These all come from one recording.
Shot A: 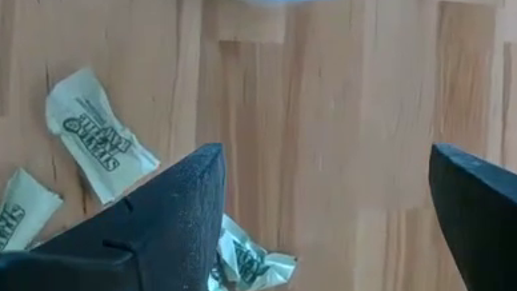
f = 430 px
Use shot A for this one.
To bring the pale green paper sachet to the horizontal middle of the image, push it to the right.
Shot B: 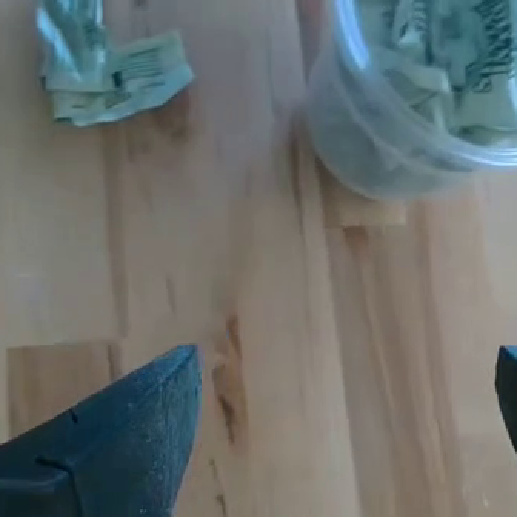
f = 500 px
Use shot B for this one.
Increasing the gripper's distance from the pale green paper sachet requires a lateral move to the right.
